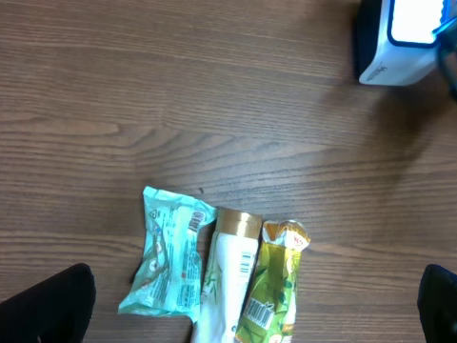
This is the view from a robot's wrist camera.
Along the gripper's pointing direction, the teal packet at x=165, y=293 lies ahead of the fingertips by 14.9 centimetres.
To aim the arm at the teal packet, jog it 8.5 centimetres left and 16.9 centimetres down.
